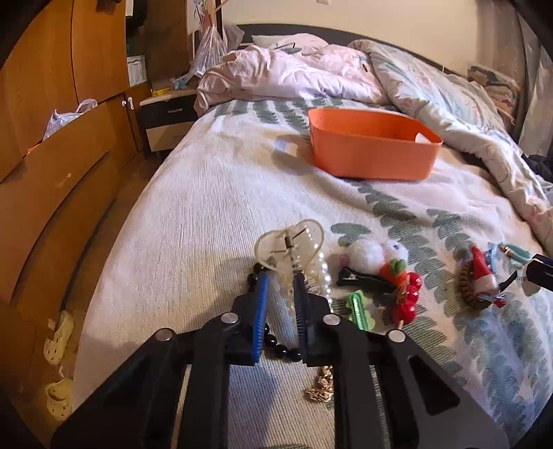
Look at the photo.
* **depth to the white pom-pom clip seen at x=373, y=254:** 0.15 meters
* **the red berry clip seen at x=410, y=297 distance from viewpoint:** 0.13 meters
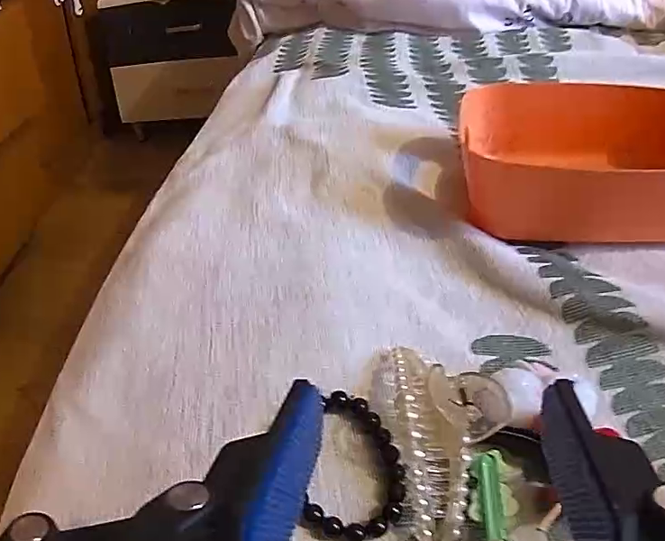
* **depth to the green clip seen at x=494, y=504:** 0.21 meters
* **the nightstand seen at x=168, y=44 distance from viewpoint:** 1.31 meters
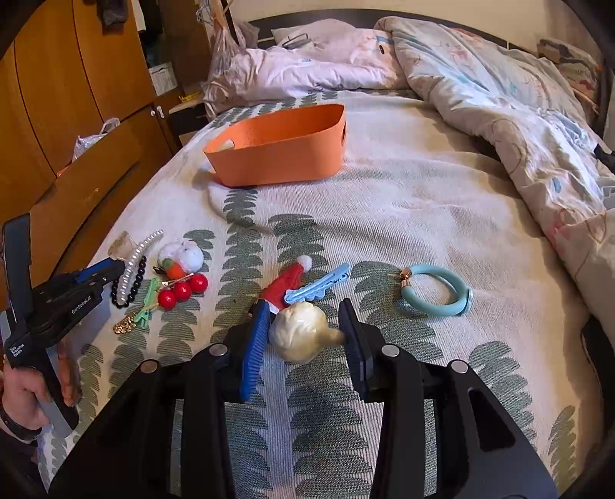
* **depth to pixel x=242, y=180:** 0.32 meters
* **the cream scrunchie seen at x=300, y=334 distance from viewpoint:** 0.11 meters
